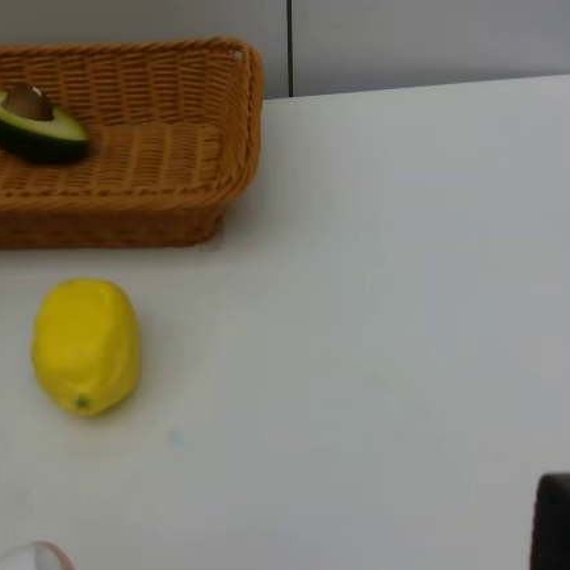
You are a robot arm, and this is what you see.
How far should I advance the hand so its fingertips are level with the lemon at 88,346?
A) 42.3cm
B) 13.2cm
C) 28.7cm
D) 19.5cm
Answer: C) 28.7cm
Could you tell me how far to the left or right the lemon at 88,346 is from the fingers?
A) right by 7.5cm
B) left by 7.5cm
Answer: B) left by 7.5cm
